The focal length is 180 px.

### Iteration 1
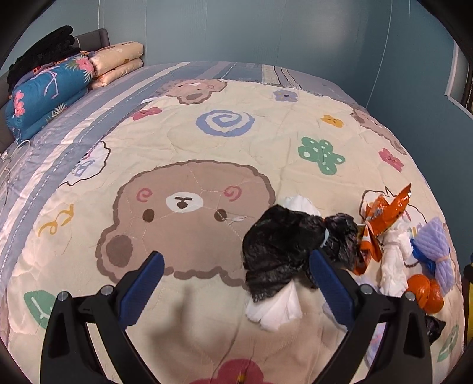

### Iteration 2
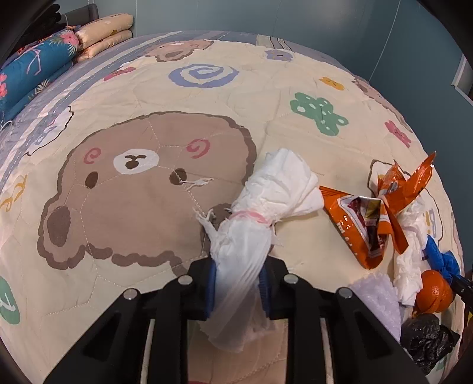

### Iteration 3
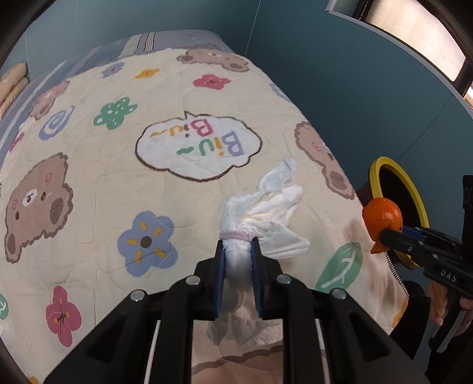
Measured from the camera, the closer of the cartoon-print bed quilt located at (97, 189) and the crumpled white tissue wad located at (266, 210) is the crumpled white tissue wad.
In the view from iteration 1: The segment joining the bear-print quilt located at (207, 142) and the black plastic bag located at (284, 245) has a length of 22 centimetres.
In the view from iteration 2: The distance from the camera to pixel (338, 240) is 13 centimetres.
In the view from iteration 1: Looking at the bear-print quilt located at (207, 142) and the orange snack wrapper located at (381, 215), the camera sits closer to the orange snack wrapper.
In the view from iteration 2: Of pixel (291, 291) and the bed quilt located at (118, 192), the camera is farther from the bed quilt located at (118, 192).
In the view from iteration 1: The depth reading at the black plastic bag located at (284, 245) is 14 centimetres.
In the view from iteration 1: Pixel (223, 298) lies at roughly 15 centimetres from the camera.
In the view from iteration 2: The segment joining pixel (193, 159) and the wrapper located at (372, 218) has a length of 17 centimetres.
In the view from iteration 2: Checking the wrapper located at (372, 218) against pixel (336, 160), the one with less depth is the wrapper located at (372, 218).
